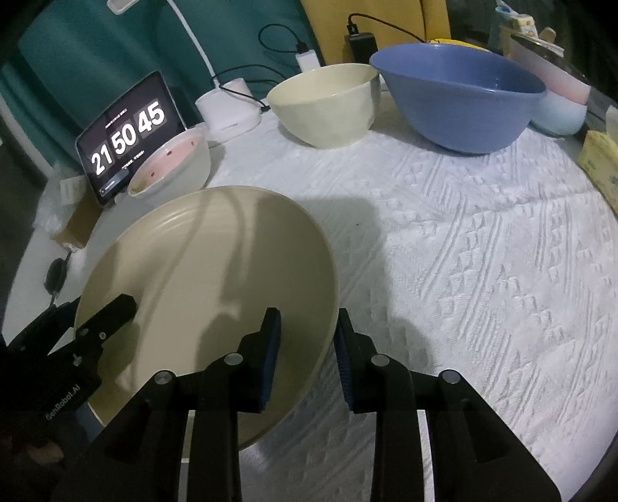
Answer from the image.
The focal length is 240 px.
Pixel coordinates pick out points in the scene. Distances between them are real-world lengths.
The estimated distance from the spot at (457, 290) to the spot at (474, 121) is five inches.
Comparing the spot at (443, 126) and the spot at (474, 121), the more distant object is the spot at (443, 126).
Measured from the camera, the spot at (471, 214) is six inches away.
